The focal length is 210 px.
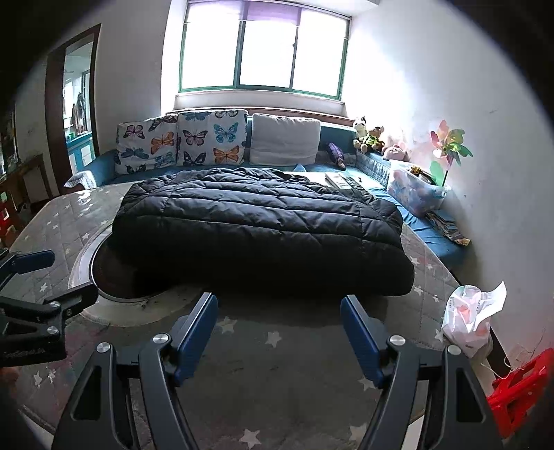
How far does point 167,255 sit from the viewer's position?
0.241m

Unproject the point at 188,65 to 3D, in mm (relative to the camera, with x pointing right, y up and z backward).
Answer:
(-1053, 2031, -1760)

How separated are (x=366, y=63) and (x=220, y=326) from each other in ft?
9.213

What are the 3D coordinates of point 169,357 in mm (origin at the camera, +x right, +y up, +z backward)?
(-44, -50, -68)

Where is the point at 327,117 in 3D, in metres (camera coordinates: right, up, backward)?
(0.598, 1.393, -2.163)

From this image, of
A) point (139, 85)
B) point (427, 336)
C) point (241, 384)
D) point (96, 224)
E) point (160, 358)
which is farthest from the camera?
point (139, 85)

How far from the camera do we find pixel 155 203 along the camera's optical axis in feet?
0.857

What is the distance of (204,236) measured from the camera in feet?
0.793

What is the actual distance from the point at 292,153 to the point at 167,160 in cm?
108.3

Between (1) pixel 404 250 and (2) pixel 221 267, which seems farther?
(1) pixel 404 250

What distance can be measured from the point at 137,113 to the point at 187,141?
0.678 metres

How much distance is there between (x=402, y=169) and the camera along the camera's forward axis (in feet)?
4.183

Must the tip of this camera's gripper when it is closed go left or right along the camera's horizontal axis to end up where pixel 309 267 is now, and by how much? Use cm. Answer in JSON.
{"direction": "right", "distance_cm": 3.7}

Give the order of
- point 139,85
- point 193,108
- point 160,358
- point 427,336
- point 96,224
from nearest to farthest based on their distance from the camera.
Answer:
point 160,358 < point 427,336 < point 96,224 < point 139,85 < point 193,108

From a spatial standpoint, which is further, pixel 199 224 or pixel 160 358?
pixel 199 224

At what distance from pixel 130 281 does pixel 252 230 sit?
20.9 centimetres

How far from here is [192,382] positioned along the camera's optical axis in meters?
0.170

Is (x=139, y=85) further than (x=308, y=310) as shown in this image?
Yes

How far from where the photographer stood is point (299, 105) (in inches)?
89.98

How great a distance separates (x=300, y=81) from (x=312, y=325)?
2890 mm

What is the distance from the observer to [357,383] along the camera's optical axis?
180 millimetres

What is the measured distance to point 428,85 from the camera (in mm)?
1044

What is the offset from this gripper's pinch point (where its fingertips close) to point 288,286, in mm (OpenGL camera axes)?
(14, -25, -123)

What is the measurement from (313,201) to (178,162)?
5.437ft

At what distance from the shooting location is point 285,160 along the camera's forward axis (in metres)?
1.757

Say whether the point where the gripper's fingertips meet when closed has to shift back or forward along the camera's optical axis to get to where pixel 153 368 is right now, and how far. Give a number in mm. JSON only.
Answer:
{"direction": "back", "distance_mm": 73}

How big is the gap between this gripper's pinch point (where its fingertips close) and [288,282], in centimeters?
12.2
